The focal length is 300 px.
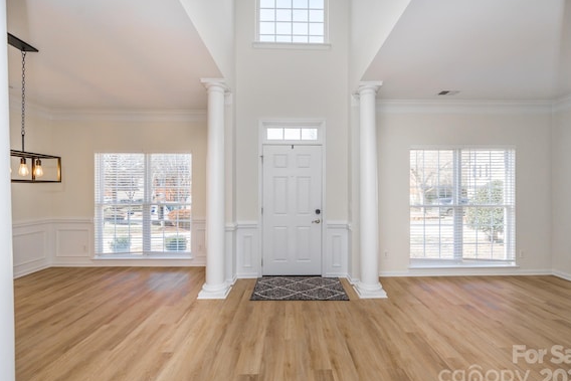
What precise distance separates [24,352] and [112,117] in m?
3.96

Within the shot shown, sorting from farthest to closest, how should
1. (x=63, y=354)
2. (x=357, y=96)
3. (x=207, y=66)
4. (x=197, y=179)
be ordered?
(x=197, y=179), (x=357, y=96), (x=207, y=66), (x=63, y=354)

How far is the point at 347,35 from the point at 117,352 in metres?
5.10

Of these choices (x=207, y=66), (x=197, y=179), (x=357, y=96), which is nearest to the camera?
(x=207, y=66)

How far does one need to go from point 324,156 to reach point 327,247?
1494mm

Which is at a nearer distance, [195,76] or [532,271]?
[195,76]

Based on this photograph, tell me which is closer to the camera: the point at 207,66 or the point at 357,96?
the point at 207,66

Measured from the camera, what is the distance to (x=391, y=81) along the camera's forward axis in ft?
12.9

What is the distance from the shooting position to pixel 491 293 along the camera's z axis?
4.01 m

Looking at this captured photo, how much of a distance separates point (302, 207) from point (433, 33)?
2.99 meters

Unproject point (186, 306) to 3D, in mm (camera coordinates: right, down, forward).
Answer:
(-1206, 1415, 3681)

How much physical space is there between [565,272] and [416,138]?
3135 millimetres

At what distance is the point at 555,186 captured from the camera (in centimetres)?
468

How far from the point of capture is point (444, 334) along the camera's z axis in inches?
114

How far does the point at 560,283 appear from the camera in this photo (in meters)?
4.31

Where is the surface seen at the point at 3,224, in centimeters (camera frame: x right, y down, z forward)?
(-120, 15, 131)

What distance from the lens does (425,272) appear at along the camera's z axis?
15.6ft

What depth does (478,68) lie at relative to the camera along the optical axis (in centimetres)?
346

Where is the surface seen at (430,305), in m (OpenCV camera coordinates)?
(1.80, 1.41, 3.61)

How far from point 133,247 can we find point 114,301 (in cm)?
172

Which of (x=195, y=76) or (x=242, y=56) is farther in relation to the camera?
(x=242, y=56)

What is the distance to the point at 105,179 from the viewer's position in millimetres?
5482

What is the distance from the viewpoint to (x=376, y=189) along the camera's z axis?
401 cm
